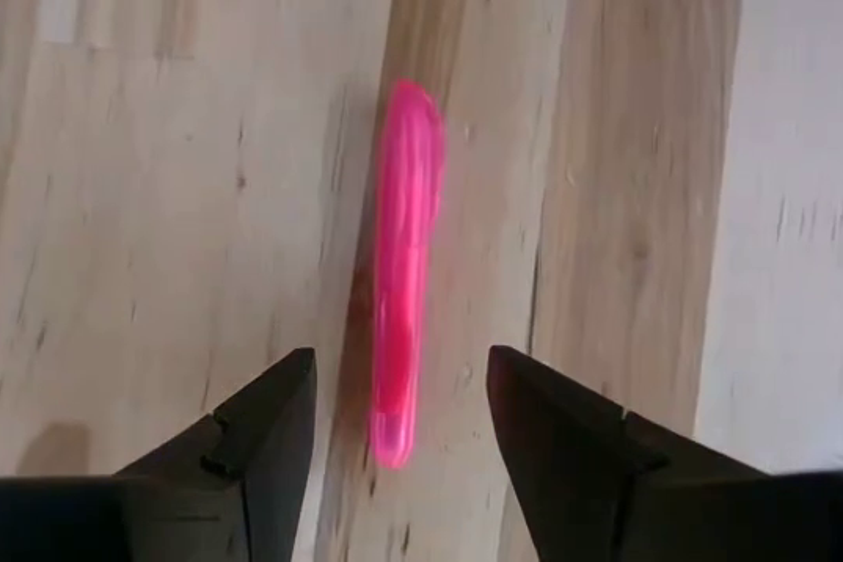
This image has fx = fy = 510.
The longest visible dimension of the pink marker at pixel column 410, row 162 is 91 mm.
The span of the pink marker at pixel column 410, row 162 from edge to edge is 12 mm.
Looking through the camera, the pink marker at pixel column 410, row 162 is about 120 mm away.
